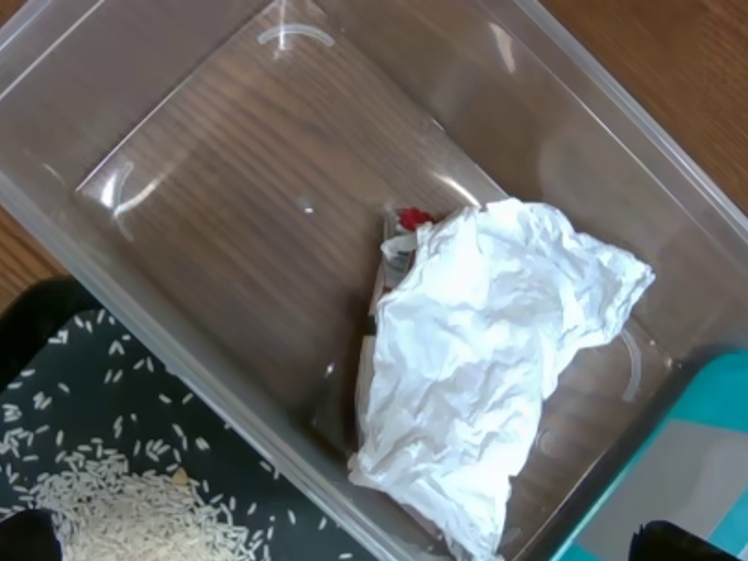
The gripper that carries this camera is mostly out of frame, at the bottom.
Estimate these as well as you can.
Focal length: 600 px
Question: In order to align with the white tissue seen at (519, 292), should the arm translate left or right? Answer in JSON.
Answer: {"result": "right"}

Question: what depth is the white tissue seen at (519, 292) at
Answer in cm. Answer in JSON.
Answer: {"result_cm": 28}

